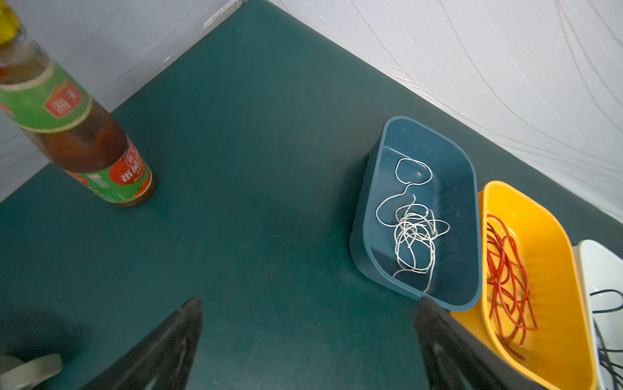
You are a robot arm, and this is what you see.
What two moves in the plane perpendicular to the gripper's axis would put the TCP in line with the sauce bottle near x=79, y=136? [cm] In the tool frame, pointing the fingers straight at the sauce bottle near x=79, y=136 calls for a shift of 16.6 cm to the left and 4.9 cm up.
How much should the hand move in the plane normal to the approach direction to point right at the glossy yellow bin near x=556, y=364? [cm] It's 32.4 cm to the right and 23.1 cm down.
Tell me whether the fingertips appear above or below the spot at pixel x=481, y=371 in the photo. The fingertips appear above the spot at pixel x=481, y=371 in the photo.
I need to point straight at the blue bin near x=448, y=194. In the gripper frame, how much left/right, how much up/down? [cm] In the gripper frame, pointing the fingers straight at the blue bin near x=448, y=194 calls for a shift of 23.5 cm to the right and 8.3 cm down.
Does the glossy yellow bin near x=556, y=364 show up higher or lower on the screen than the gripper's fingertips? The glossy yellow bin near x=556, y=364 is lower in the 2D image.
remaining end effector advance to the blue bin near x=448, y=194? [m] 0.258 m.
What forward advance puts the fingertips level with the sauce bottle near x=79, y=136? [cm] Roughly 9.4 cm.
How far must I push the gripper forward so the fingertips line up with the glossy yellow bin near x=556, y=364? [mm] I'd say 93 mm.
